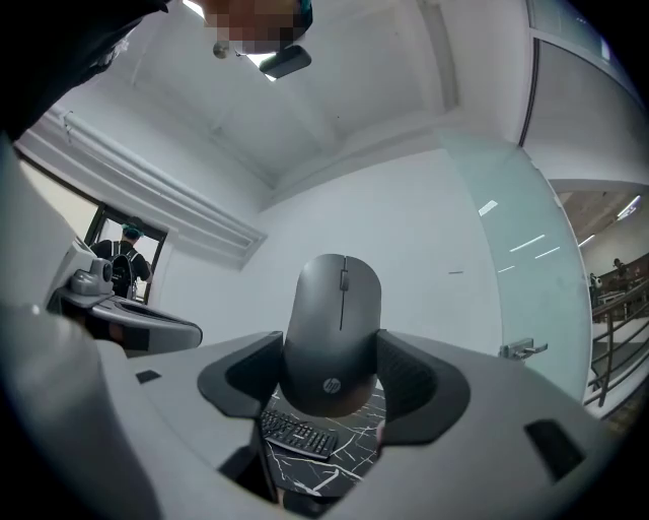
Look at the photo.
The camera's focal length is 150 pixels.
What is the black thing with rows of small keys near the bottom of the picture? A computer keyboard
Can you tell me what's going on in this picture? A gripper holds a gray HP computer mouse above a dark surface with white vein-like lines and a keyboard, in a white-walled room with a glass panel and a person in the background.
Which of these is closer to the viewer: the mouse seen at column 334, row 331 or the spot at column 294, row 251? the mouse seen at column 334, row 331
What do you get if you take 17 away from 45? Taking 17 away from 45 leaves 28.
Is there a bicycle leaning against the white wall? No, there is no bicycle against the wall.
